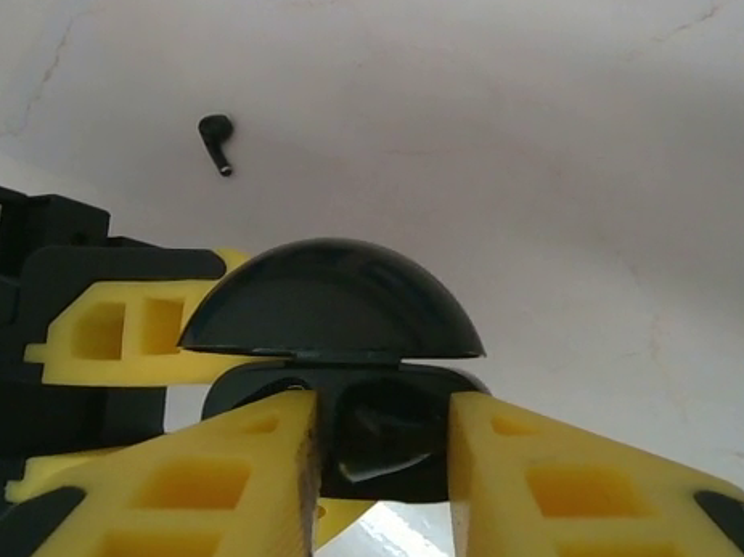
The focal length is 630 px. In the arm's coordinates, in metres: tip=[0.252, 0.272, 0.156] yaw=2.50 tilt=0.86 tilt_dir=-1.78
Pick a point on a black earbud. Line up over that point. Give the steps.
Black earbud: pixel (216, 126)
Spot straight below the gripper: (385, 423)
Offset right in the image ≈ -0.159 m
Offset up in the image ≈ 0.131 m
Image right, in the arm's axes = (cos(yaw), sin(yaw)) = (cos(2.50), sin(2.50)) = (-0.801, 0.598)
Image up, in the arm's axes = (-sin(yaw), cos(yaw)) = (-0.598, -0.801)
Move = offset right × image right + offset up × image up = -0.159 × (-0.801, 0.598) + 0.131 × (-0.598, -0.801) = (0.049, -0.200) m
Target = tip + move = (0.252, 0.272) + (0.049, -0.200) = (0.301, 0.072) m
Distance to move = √(0.049² + (-0.200)²) = 0.206 m
Lined up already (within 0.02 m)? 0.206 ≥ 0.02, so no
